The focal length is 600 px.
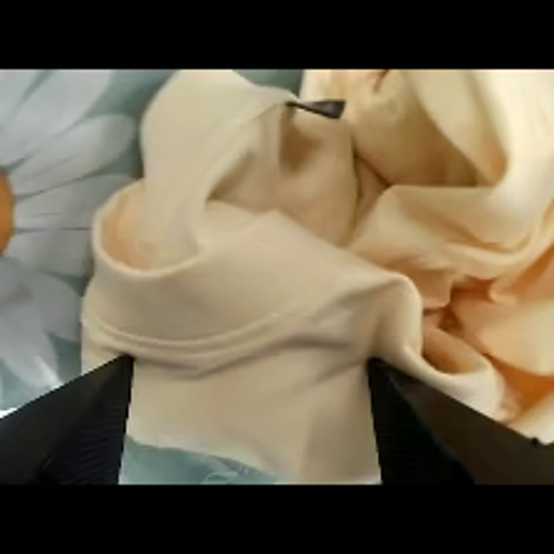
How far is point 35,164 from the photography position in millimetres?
163

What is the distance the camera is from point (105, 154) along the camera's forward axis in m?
0.179

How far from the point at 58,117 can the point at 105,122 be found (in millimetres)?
15

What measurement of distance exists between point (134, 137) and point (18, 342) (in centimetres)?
7.2

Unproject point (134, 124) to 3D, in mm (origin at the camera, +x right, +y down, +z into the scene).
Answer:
(-38, -50, 184)

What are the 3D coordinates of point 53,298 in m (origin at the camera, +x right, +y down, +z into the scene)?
(-0.062, 0.003, 0.179)

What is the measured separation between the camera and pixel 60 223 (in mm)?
174

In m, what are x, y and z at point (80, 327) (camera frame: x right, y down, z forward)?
(-0.057, 0.013, 0.189)

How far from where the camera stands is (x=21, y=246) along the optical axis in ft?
0.546

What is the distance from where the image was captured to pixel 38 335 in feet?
0.586

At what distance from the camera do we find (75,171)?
0.173 m

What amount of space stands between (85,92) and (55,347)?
77 millimetres

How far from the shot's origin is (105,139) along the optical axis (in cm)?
17.8

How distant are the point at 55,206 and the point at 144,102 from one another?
4.3 cm

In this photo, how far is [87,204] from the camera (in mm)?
179

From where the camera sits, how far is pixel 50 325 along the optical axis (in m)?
0.181
